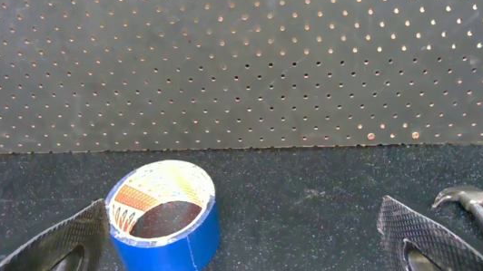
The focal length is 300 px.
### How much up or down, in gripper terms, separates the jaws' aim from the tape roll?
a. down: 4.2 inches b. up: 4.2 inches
a

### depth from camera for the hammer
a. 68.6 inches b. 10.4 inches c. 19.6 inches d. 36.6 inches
b

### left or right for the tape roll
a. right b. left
b

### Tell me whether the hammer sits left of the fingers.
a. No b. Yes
a

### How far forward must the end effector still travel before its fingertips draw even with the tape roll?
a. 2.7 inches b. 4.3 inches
a

